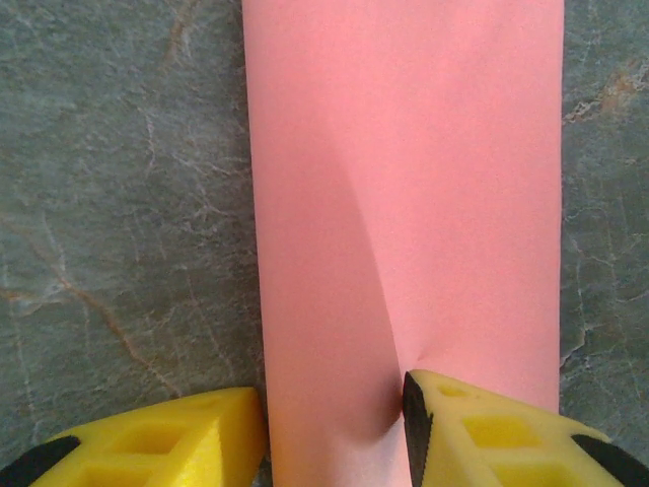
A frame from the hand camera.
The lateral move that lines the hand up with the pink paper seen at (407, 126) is 1.9 centimetres right.
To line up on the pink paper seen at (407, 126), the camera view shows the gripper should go up.
